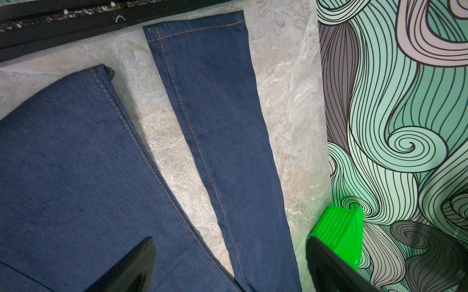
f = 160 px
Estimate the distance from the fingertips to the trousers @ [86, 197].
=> Close to 18.9 cm.
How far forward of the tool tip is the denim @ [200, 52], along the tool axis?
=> 21.4 cm more.
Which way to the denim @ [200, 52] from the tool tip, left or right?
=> That's left.
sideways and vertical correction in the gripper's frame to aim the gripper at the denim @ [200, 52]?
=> It's 4.0 cm to the left and 10.0 cm up in the gripper's frame.
